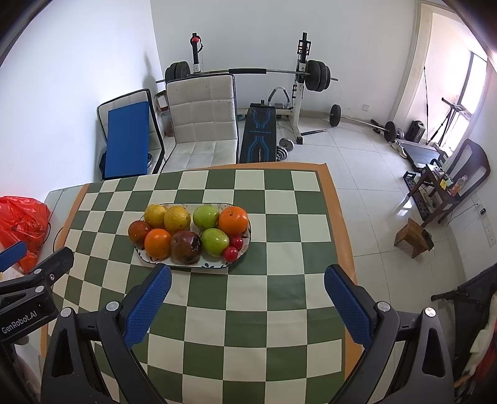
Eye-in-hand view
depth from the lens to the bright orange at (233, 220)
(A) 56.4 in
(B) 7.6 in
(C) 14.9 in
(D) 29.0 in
C
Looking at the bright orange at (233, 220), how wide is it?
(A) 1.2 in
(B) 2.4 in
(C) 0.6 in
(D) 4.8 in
B
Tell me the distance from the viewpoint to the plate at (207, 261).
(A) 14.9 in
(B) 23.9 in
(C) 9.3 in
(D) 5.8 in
A
